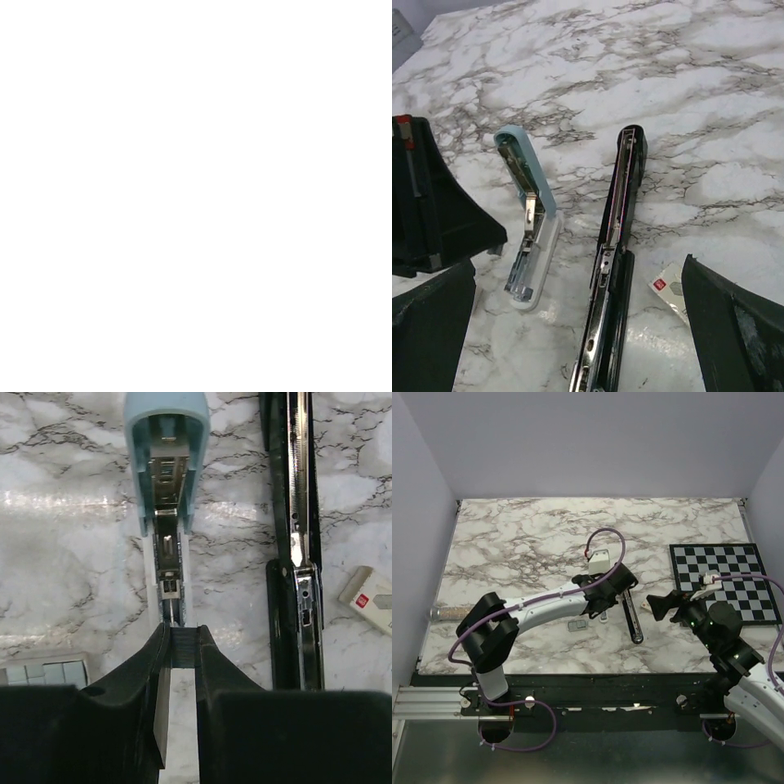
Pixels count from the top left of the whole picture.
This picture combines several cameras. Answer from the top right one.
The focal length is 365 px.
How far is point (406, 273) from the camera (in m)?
0.230
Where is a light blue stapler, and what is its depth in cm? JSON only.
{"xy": [526, 230], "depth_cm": 36.4}
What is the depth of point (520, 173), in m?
0.346
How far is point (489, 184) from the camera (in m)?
0.469
